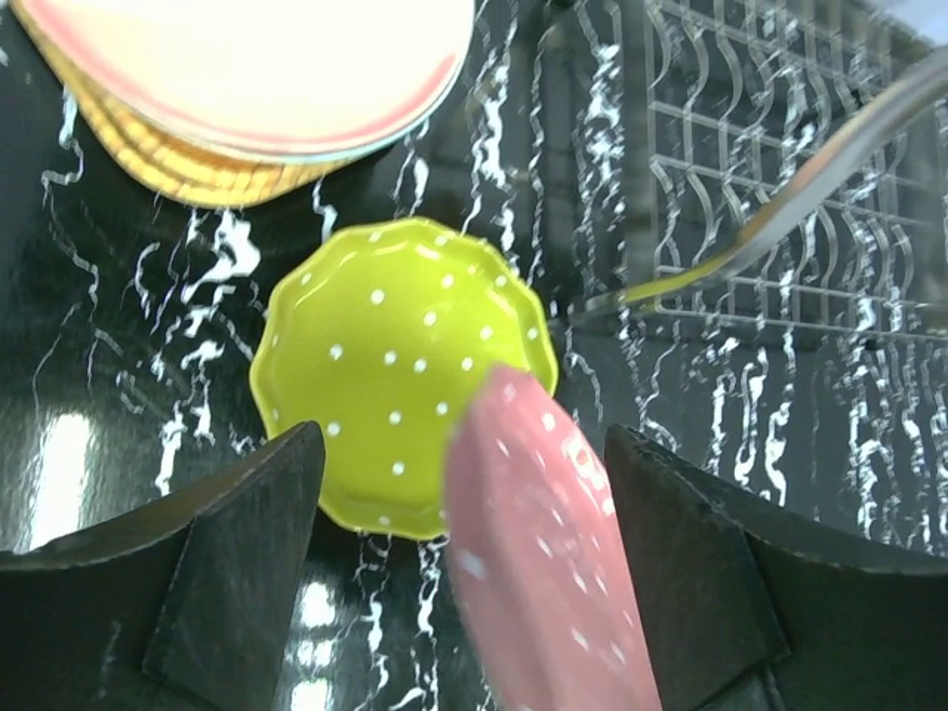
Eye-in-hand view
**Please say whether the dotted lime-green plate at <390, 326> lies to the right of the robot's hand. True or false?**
False.

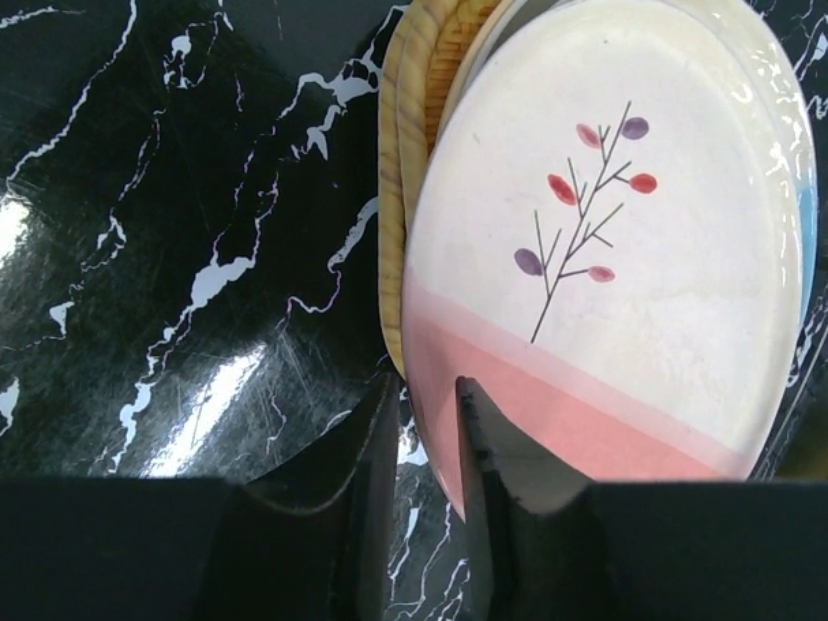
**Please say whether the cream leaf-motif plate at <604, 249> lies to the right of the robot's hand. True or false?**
True.

